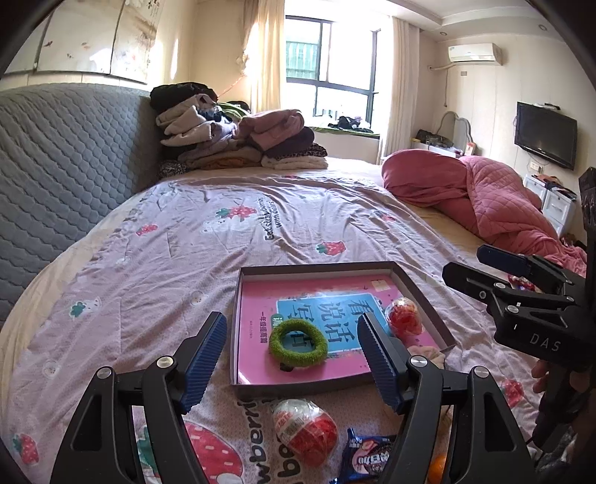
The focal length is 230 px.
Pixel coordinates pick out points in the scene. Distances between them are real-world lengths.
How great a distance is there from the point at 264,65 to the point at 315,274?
8.555 ft

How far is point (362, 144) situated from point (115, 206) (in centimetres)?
287.0

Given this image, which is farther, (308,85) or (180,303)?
(308,85)

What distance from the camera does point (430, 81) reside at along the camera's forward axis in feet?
7.071

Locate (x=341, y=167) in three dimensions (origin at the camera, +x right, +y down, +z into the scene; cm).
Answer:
(29.5, -55.1, 134.4)

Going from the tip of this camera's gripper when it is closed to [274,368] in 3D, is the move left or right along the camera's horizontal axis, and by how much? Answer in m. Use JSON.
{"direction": "left", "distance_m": 0.025}

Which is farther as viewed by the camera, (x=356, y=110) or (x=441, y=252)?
(x=356, y=110)

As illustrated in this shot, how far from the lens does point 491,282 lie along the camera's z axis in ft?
0.344

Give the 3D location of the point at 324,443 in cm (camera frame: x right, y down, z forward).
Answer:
(2.6, 16.5, 15.0)

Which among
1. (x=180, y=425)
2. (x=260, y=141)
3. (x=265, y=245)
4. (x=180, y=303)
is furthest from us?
(x=260, y=141)

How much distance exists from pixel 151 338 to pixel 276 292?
8.63 inches

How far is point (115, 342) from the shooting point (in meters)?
0.245

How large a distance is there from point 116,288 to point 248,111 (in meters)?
2.558

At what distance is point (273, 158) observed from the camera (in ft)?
3.907

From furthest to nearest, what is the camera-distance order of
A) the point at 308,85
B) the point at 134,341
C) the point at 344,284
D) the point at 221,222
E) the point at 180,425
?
the point at 308,85
the point at 221,222
the point at 344,284
the point at 134,341
the point at 180,425

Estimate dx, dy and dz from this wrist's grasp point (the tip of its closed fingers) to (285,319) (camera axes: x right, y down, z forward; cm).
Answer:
(-1.3, 6.2, 20.6)

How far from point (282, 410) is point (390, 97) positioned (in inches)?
129.51

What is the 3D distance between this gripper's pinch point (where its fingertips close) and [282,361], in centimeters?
16.1

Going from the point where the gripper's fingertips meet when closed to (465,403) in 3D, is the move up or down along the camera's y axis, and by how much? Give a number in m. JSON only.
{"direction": "down", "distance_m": 0.020}

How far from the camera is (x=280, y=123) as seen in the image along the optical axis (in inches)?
43.88

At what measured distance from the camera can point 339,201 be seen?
745 millimetres

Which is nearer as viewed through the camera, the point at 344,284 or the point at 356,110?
the point at 344,284

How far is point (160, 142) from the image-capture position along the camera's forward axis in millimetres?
1014

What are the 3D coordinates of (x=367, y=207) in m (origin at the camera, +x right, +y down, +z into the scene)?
(0.242, -0.158, 0.721)

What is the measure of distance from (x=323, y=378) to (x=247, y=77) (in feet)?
9.455

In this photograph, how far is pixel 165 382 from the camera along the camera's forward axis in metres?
0.062

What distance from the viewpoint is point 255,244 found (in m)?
0.511
